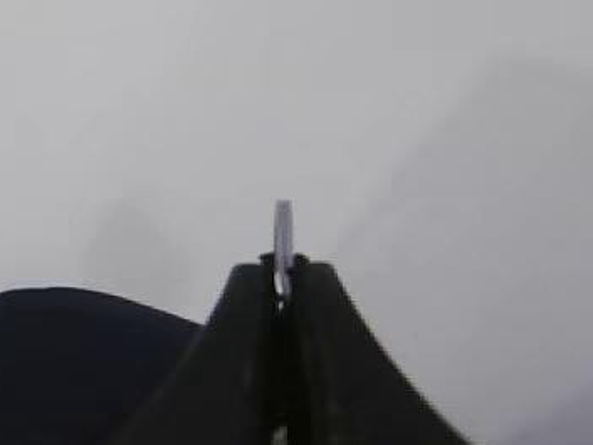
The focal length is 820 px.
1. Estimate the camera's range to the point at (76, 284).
around 0.445 m
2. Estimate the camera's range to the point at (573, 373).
around 0.305 m
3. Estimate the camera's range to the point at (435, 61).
around 0.394 m
